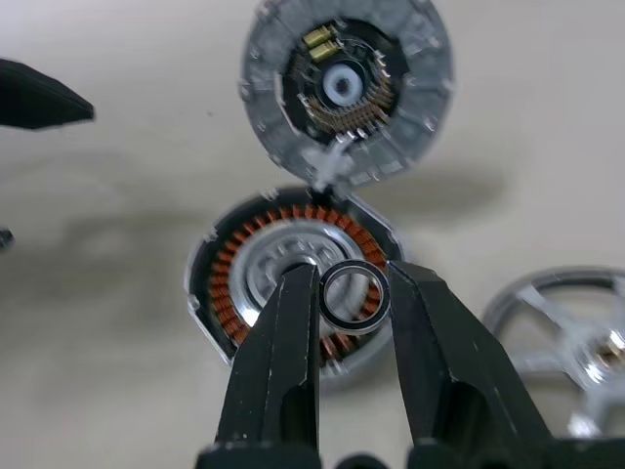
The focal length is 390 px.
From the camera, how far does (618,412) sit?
0.132 m

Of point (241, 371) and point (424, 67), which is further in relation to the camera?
point (424, 67)

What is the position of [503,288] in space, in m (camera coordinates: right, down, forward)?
(0.090, 0.025, 0.175)

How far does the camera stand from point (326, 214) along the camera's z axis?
179mm

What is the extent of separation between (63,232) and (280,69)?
0.161 meters

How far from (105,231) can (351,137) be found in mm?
150

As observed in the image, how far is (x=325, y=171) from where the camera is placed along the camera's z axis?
176 millimetres

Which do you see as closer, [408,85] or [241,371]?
[241,371]

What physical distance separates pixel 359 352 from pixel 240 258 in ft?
0.213

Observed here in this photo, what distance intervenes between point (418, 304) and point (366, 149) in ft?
0.348

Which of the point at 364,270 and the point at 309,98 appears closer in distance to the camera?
the point at 364,270

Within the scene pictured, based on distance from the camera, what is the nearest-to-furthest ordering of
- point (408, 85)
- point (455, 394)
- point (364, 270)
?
point (455, 394) → point (364, 270) → point (408, 85)

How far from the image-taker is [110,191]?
23.9cm

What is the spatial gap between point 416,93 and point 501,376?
12.5 cm

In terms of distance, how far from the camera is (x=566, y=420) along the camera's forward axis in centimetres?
14.2

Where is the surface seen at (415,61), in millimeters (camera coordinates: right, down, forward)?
(44, -69, 154)

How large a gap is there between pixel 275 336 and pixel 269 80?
0.125 m

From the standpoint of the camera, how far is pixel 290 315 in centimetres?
7.6

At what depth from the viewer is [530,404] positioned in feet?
0.201

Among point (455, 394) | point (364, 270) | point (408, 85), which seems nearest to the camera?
point (455, 394)

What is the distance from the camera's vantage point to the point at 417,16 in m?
0.146

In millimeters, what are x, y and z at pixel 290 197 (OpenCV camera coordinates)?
(-8, -17, 182)

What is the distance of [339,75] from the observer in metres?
0.162
